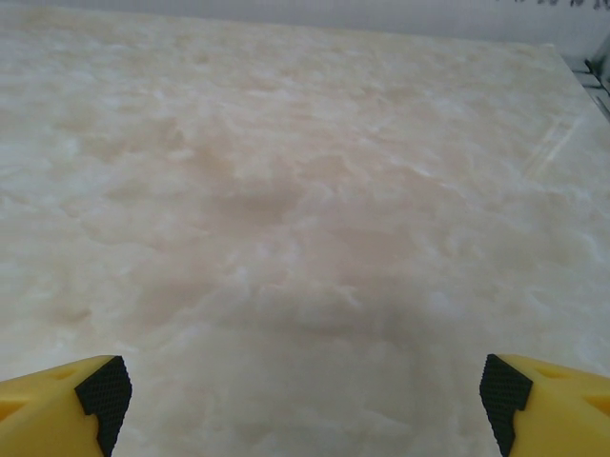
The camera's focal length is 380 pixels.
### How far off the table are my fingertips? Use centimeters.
9.4 cm

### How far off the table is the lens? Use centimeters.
19.0 cm

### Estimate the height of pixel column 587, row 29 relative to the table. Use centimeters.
1.5 cm

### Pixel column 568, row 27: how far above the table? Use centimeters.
1.6 cm

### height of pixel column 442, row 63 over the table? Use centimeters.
0.0 cm

